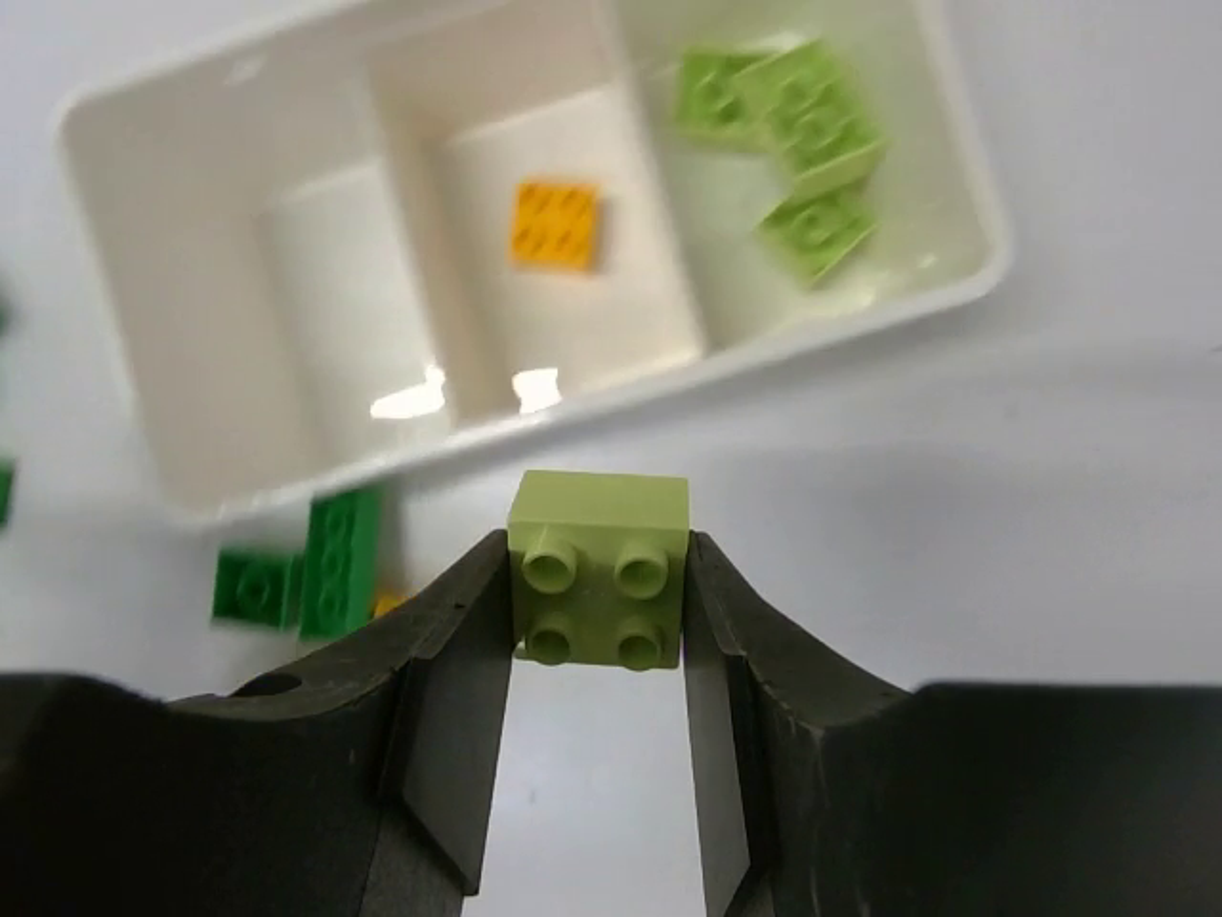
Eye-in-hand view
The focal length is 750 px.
Q1. Taking image rows numbered from the top, is the row of the square green brick at (596, 539) minus the row of the orange brick at (554, 214) positive or negative?
A1. positive

Q2. If rows were numbered upward starting from the bottom edge, which of the square green brick at (596, 539) or the orange brick at (554, 214) would be in a higher-numbered row?
A2. the orange brick

